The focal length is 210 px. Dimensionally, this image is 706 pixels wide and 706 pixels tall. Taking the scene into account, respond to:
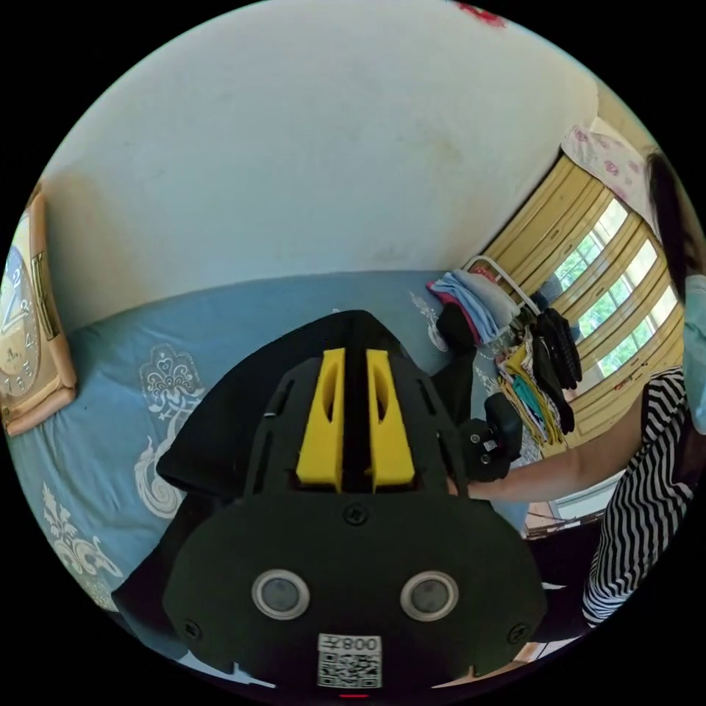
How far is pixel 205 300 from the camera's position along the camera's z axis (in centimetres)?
35.9

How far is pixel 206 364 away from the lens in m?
0.30

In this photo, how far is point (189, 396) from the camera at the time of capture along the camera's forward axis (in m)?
0.26

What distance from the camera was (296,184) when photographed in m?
0.31

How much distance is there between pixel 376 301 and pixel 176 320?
1.729 ft

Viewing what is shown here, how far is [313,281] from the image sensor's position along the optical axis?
21.23 inches

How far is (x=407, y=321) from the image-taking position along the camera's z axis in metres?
0.63

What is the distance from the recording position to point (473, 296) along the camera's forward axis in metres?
0.73

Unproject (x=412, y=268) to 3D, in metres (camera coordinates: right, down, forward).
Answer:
(0.268, -0.434, 0.903)

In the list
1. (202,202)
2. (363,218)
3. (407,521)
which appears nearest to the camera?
(407,521)

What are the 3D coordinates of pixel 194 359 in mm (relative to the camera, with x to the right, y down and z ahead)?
(-281, 0, 291)

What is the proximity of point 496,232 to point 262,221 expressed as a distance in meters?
1.64

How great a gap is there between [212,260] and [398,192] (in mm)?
513

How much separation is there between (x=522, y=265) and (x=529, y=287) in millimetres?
165

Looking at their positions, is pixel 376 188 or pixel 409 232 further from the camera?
pixel 409 232

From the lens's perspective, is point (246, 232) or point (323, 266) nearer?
point (246, 232)

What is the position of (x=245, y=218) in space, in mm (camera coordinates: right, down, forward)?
(-218, -280, 313)

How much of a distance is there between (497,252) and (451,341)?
48.40 inches

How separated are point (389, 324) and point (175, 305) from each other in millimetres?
544

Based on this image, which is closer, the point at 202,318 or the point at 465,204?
the point at 202,318

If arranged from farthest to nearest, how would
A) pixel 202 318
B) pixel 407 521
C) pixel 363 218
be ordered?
pixel 363 218 > pixel 202 318 > pixel 407 521

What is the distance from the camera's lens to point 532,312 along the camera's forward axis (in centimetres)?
118.4

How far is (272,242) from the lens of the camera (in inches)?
15.72
